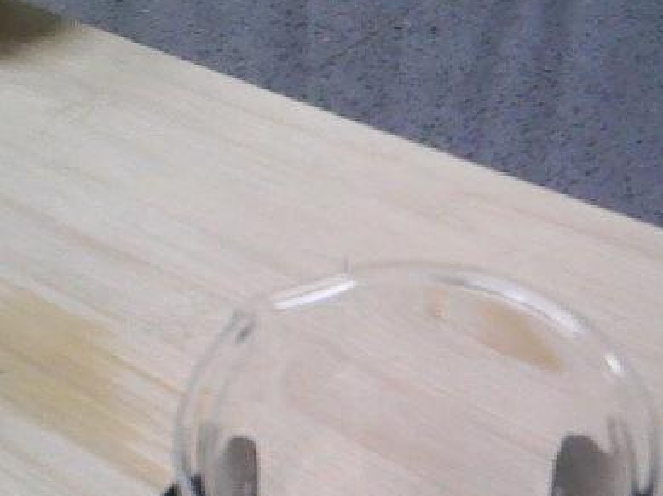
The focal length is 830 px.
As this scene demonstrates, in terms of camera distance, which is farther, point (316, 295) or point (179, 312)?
point (179, 312)

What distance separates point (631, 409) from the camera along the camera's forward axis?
94 millimetres

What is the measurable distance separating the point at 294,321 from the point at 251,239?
13.0 centimetres

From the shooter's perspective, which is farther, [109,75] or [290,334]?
[109,75]

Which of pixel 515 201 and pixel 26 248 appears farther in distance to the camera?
pixel 515 201

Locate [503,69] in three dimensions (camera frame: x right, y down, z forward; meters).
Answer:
(0.075, -0.078, 0.363)

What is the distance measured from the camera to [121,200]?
24.3 cm

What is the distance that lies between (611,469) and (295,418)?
40 millimetres

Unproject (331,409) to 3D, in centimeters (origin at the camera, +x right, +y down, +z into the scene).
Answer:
(0.0, 2.2, 11.1)

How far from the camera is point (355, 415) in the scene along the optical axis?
0.371 ft

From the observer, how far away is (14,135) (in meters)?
0.269

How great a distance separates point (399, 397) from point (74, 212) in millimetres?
151

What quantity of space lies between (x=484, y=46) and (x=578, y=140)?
0.285 ft

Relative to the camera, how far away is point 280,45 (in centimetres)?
37.3

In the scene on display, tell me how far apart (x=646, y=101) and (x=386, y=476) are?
0.888 ft

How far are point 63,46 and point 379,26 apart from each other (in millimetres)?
144

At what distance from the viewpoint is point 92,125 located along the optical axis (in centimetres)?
27.6

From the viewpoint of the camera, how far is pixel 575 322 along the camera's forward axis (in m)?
0.103

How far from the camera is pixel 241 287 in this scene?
0.699ft

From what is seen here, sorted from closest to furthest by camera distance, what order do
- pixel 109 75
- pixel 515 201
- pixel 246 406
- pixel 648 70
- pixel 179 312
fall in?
1. pixel 246 406
2. pixel 179 312
3. pixel 515 201
4. pixel 109 75
5. pixel 648 70

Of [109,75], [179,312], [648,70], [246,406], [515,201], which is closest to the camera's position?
[246,406]

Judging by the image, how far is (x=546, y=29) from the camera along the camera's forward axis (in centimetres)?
40.0

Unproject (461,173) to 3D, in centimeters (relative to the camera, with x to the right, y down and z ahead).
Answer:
(4.0, -2.3, 25.8)
